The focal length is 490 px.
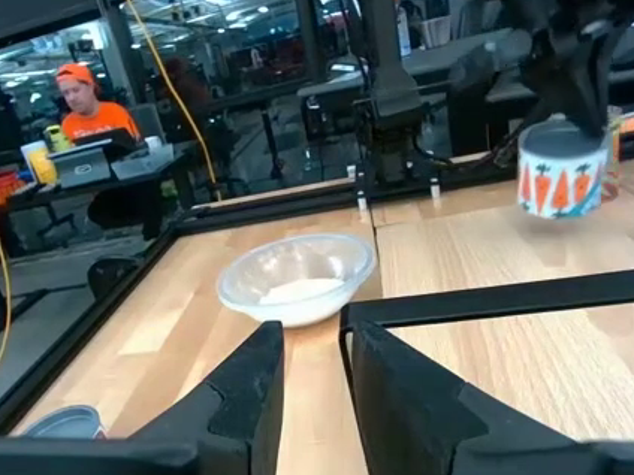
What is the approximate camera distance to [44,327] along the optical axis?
2626mm

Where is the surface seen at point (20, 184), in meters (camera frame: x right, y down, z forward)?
(-1.380, -0.248, 2.125)

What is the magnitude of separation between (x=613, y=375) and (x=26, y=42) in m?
3.840

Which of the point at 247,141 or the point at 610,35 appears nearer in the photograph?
the point at 610,35

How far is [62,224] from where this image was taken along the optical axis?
3.643 metres

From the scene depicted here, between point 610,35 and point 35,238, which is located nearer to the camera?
point 610,35

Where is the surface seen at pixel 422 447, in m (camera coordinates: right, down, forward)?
(0.014, 0.029, 0.067)

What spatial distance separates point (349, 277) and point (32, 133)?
3.566 metres

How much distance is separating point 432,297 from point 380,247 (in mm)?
120

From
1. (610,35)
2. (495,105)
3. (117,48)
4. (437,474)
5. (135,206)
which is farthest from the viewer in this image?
(117,48)

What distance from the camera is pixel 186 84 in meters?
3.378

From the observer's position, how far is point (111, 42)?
3.195 m

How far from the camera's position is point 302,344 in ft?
1.422

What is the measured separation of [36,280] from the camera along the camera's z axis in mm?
3345

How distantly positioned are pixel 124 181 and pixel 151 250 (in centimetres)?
141.4

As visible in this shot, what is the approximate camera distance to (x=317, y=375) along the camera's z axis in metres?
0.387

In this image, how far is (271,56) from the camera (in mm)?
3407

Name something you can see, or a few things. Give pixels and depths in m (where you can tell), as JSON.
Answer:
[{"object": "clear round dish", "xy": [298, 277]}, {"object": "desk", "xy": [144, 168], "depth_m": 2.048}]
